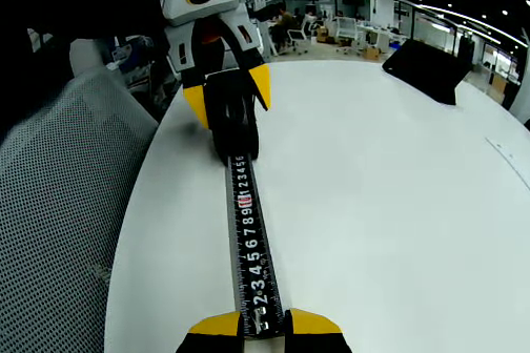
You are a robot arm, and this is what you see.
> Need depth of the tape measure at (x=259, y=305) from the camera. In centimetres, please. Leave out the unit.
12
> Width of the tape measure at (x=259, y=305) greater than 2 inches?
no
